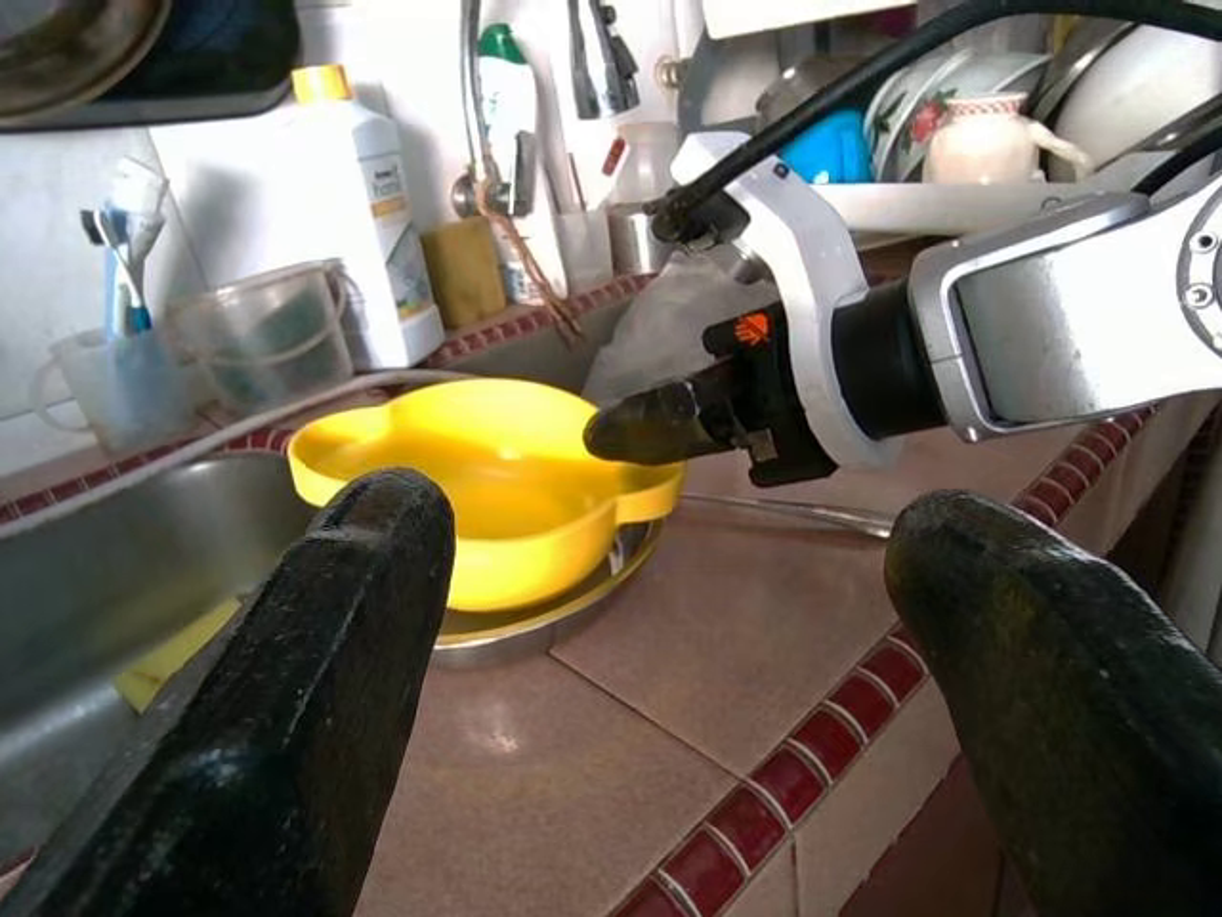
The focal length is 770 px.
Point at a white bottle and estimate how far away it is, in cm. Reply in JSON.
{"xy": [350, 172], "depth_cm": 56.3}
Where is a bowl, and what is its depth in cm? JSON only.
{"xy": [541, 507], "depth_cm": 32.7}
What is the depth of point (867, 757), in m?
0.241
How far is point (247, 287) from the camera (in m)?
0.519
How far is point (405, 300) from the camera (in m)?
0.617
